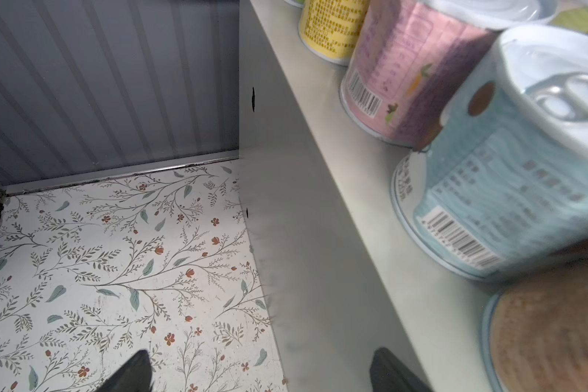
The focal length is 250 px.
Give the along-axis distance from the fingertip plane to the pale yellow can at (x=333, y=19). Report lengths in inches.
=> approx. 5.4 in
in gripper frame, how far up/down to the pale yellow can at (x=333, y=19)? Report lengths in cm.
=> 12.5 cm up
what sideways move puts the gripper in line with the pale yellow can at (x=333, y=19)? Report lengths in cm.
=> 4.9 cm right
